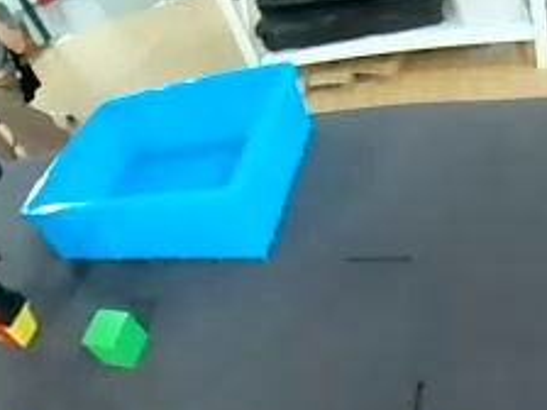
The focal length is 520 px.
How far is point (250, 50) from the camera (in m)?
1.879
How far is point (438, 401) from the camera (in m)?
0.264
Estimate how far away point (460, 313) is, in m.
0.294
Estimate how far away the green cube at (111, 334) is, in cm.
38.2
